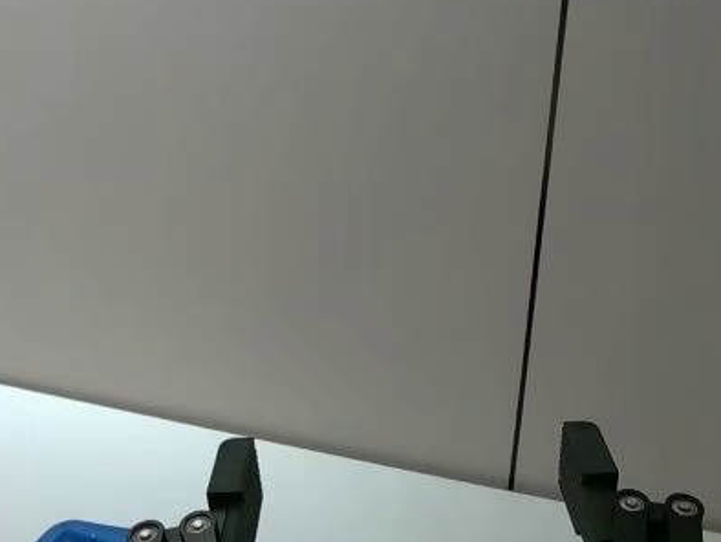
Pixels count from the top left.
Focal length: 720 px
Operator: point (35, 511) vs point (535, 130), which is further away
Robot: Point (35, 511) is the farther one.
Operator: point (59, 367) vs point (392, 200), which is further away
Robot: Point (59, 367) is the farther one.
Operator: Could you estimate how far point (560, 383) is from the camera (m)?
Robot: It's about 0.54m away.
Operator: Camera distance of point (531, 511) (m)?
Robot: Roughly 0.55m from the viewpoint.
